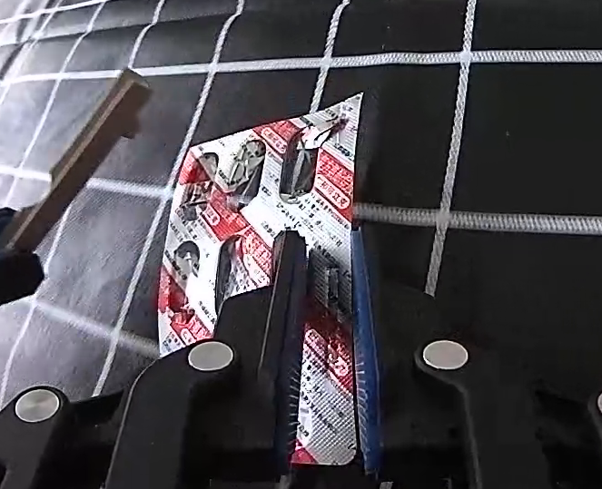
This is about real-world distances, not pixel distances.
| dist point [132, 42] to point [553, 184] | 7.4 inches. |
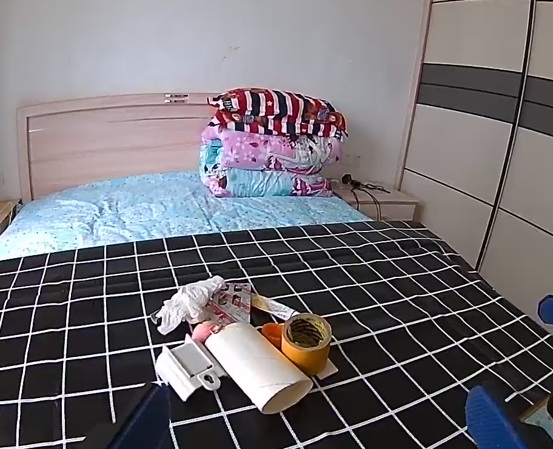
| dist point [489, 300] to point [507, 289] | 62.0 inches. |
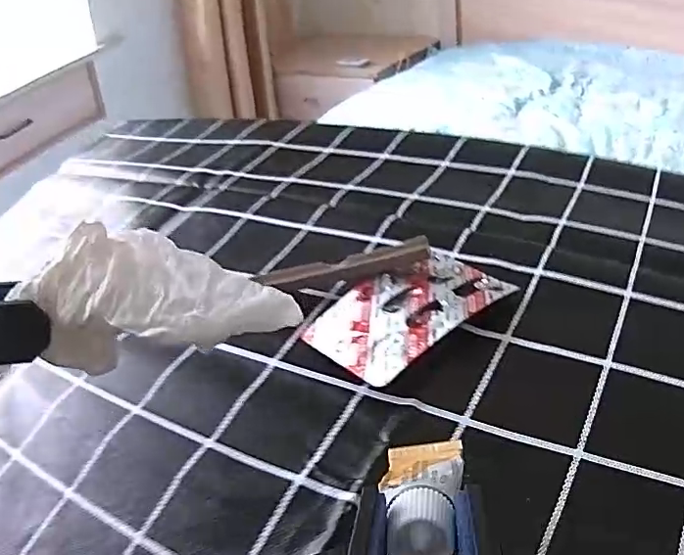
| dist point [495, 310] to point [468, 38] | 72.4 inches. |
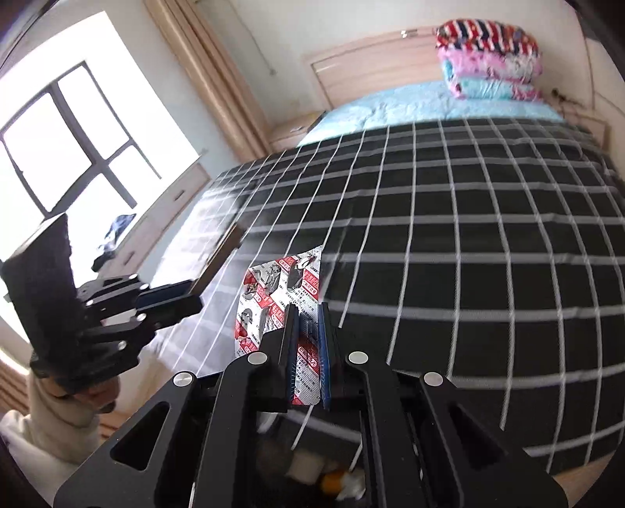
| dist point [382, 208] to point [156, 108] | 73.3 inches. |
